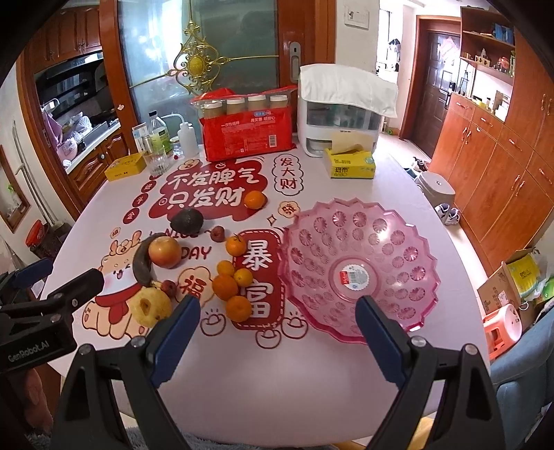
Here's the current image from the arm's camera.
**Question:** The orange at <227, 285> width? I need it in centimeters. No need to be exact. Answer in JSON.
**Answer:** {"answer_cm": 4}

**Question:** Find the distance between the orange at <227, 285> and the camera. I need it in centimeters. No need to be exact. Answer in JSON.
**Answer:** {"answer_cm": 32}

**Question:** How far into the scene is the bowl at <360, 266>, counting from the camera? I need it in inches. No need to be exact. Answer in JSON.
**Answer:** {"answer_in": 15}

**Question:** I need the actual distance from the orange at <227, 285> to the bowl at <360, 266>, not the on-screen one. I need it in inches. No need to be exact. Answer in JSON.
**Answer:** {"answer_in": 9}

